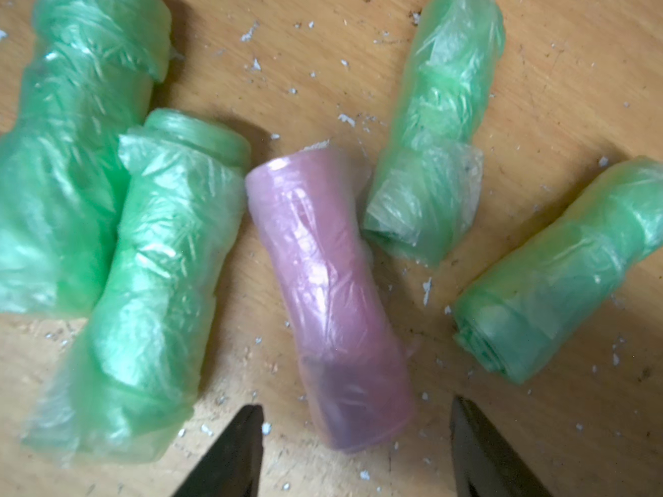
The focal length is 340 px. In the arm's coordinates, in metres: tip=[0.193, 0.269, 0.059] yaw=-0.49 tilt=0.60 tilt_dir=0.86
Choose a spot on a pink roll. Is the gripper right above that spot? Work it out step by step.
Pink roll: pixel (354, 375)
Going straight down, the gripper lands at: (341, 395)
Gap right in the picture ~ 0.004 m
Gap up in the picture ~ 0.007 m
Picture right, in the arm's axes = (cos(yaw), sin(yaw)) = (cos(-0.49), sin(-0.49)) = (0.882, -0.471)
Picture up, in the arm's axes = (-sin(yaw), cos(yaw)) = (0.471, 0.882)
Move = gap right * picture right + gap up * picture up = 0.004 * (0.882, -0.471) + 0.007 * (0.471, 0.882) = (0.007, 0.004) m
Goal = tip + move = (0.193, 0.269) + (0.007, 0.004) = (0.200, 0.273) m
Distance to move = sqrt(0.007**2 + 0.004**2) = 0.008 m
Lined up (within 0.02 m)? 0.008 < 0.02, so yes
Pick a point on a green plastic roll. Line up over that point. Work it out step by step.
Green plastic roll: pixel (522, 308)
Going straight down, the gripper lands at: (341, 395)
Gap right in the picture ~ 0.070 m
Gap up in the picture ~ 0.027 m
Picture right, in the arm's axes = (cos(yaw), sin(yaw)) = (cos(-0.49), sin(-0.49)) = (0.882, -0.471)
Picture up, in the arm's axes = (-sin(yaw), cos(yaw)) = (0.471, 0.882)
Move = gap right * picture right + gap up * picture up = 0.070 * (0.882, -0.471) + 0.027 * (0.471, 0.882) = (0.074, -0.009) m
Goal = tip + move = (0.193, 0.269) + (0.074, -0.009) = (0.267, 0.260) m
Distance to move = sqrt(0.074**2 + (-0.009)**2) = 0.075 m
Lined up to begin with (within 0.02 m)? 0.075 >= 0.02, so no
